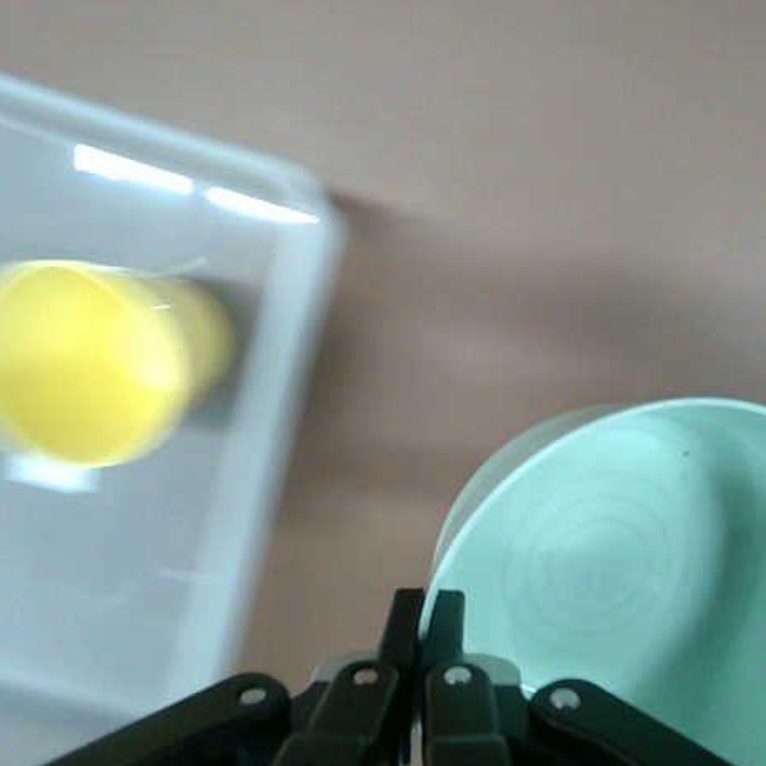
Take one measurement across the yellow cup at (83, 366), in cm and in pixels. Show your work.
Physical span ≈ 7.7 cm
Edge pixels: (65, 462), (103, 266)
Apparent span = √((103 - 65)² + (462 - 266)²) = 200 px
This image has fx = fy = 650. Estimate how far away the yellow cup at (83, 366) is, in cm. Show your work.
Depth = focal length · physical span / apparent span = 650 · 7.7 / 200 = 25.0 cm
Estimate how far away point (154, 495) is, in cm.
33.2
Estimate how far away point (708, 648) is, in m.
0.19
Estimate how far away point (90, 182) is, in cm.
29.6
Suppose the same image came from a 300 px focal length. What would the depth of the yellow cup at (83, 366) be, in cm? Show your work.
Depth = focal length · physical span / apparent span = 300 · 7.7 / 200 = 11.6 cm
